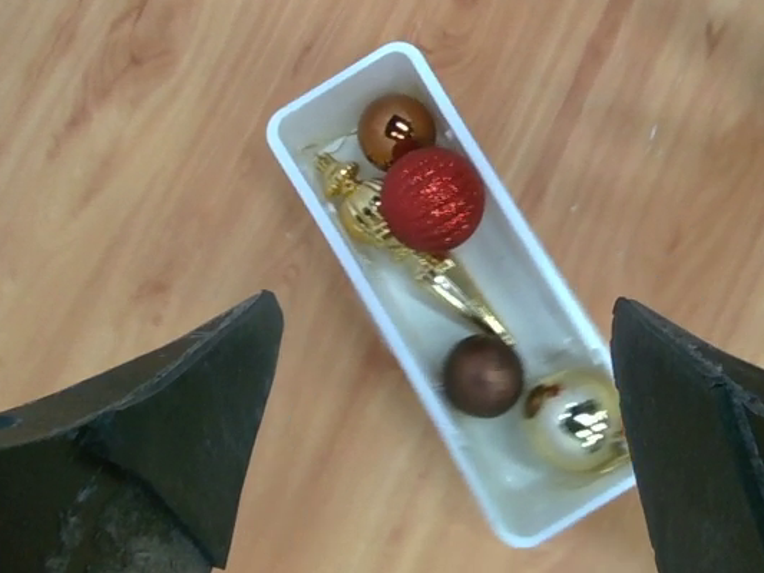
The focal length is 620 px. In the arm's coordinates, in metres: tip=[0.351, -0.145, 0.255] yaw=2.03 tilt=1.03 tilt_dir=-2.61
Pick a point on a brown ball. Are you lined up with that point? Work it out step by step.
Brown ball: pixel (480, 371)
Going straight down, the gripper lands at: (486, 319)
Gap right in the picture ~ -0.002 m
Gap up in the picture ~ -0.029 m
Picture right, in the arm's axes = (cos(yaw), sin(yaw)) = (cos(2.03), sin(2.03)) = (-0.443, 0.896)
Picture up, in the arm's axes = (-sin(yaw), cos(yaw)) = (-0.896, -0.443)
Move = gap right * picture right + gap up * picture up = -0.002 * (-0.443, 0.896) + (-0.029) * (-0.896, -0.443) = (0.027, 0.011) m
New position = tip + move = (0.351, -0.145) + (0.027, 0.011) = (0.378, -0.134) m
Distance to move = sqrt(0.027**2 + 0.011**2) = 0.029 m
Lined up (within 0.02 m)? 0.029 >= 0.02, so no
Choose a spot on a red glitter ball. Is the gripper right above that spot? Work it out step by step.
Red glitter ball: pixel (430, 209)
Going straight down, the gripper lands at: (486, 319)
Gap right in the picture ~ -0.026 m
Gap up in the picture ~ 0.055 m
Picture right, in the arm's axes = (cos(yaw), sin(yaw)) = (cos(2.03), sin(2.03)) = (-0.443, 0.896)
Picture up, in the arm's axes = (-sin(yaw), cos(yaw)) = (-0.896, -0.443)
Move = gap right * picture right + gap up * picture up = -0.026 * (-0.443, 0.896) + 0.055 * (-0.896, -0.443) = (-0.038, -0.048) m
New position = tip + move = (0.351, -0.145) + (-0.038, -0.048) = (0.313, -0.193) m
Distance to move = sqrt((-0.038)**2 + (-0.048)**2) = 0.061 m
Lined up (within 0.02 m)? 0.061 >= 0.02, so no
